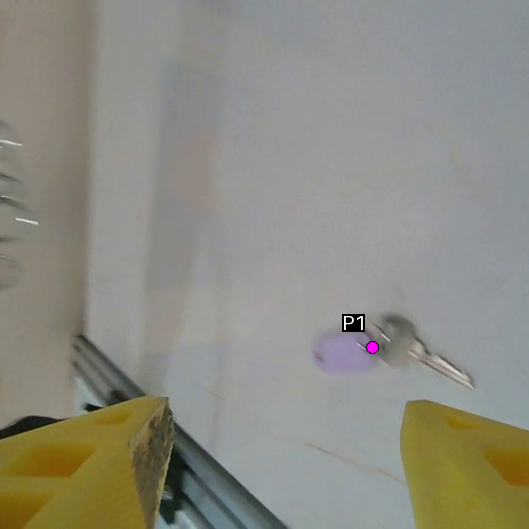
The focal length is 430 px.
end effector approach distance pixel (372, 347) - 117mm
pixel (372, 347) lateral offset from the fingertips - 46mm to the right
